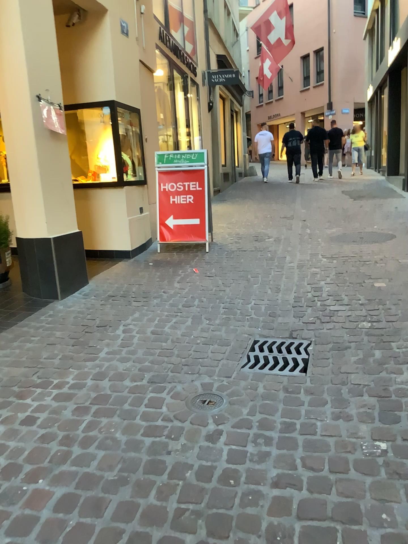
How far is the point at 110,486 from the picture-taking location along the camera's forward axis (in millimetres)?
1653

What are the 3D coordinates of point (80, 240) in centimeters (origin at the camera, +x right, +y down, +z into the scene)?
(-115, -24, 427)

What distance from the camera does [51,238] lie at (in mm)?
3750

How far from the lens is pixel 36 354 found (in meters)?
2.80

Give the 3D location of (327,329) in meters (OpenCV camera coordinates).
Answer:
(0.82, 0.42, 2.97)

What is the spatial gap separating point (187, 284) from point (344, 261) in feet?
5.09

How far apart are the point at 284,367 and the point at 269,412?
1.75 feet

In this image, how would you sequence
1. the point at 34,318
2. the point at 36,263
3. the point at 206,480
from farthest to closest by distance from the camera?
the point at 36,263
the point at 34,318
the point at 206,480

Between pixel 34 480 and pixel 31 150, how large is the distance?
2728 millimetres

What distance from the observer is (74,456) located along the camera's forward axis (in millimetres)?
1819

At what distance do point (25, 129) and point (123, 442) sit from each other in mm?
2769

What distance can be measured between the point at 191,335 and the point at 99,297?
1156 millimetres

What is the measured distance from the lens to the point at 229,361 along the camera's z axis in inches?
104

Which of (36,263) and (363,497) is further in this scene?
(36,263)

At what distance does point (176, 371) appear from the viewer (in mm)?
2520

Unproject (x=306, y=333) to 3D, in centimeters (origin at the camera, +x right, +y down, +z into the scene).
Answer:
(67, 44, 295)

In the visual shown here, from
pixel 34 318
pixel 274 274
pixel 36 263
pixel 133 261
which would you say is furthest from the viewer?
pixel 133 261

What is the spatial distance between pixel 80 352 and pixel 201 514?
1.51 m

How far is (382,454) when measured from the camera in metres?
1.71

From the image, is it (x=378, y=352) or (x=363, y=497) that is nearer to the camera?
(x=363, y=497)

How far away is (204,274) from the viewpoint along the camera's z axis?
4.35 meters

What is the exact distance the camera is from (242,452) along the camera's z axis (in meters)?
1.81

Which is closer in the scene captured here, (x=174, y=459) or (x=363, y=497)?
(x=363, y=497)
